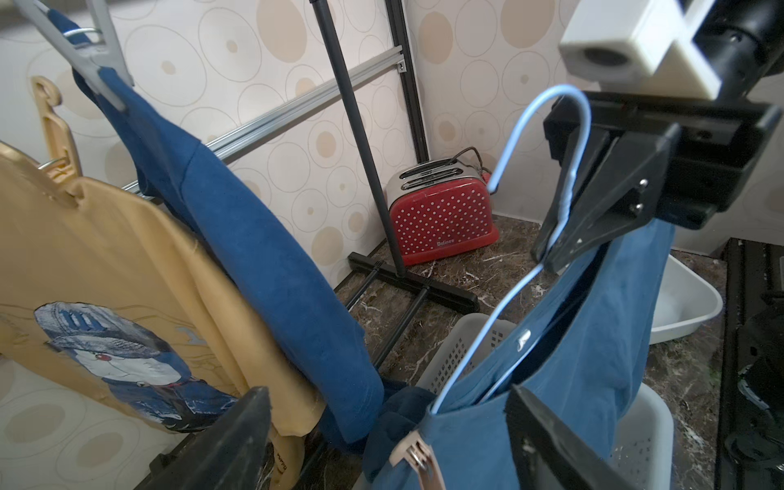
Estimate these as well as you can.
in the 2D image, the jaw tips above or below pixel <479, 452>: above
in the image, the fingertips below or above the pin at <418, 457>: above
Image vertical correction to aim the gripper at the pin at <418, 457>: down
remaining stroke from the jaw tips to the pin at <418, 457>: 3.4 centimetres
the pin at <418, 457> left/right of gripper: right
